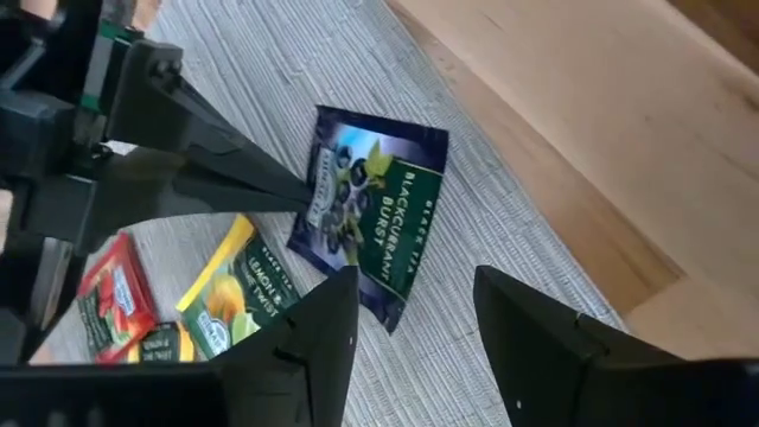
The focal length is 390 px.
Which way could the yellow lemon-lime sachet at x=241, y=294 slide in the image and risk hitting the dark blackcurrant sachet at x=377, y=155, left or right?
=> right
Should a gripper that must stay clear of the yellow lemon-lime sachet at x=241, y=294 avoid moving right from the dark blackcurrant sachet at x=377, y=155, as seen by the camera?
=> no
